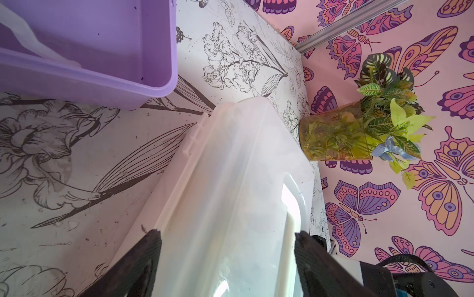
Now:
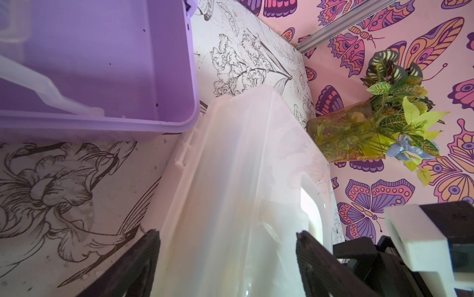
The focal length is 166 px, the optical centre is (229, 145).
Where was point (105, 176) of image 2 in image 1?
[85, 136]
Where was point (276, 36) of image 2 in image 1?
[274, 32]
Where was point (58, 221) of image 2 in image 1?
[36, 169]
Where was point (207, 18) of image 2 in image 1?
[201, 6]
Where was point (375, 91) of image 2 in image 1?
[365, 91]
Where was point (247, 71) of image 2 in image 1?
[240, 62]
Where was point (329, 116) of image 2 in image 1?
[322, 116]
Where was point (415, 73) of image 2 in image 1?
[407, 78]
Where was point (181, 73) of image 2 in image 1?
[163, 46]
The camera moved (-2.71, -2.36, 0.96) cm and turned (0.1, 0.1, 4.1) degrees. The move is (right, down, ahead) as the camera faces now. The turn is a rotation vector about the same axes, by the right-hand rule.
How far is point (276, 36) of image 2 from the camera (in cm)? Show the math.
In image 1: (274, 32)
Lens distortion: small, but non-square pixels can throw off triangulation
Depth ≈ 49.9 cm
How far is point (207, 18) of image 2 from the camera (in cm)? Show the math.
In image 1: (201, 6)
Lens distortion: small, but non-square pixels can throw off triangulation
Depth ≈ 28.9 cm
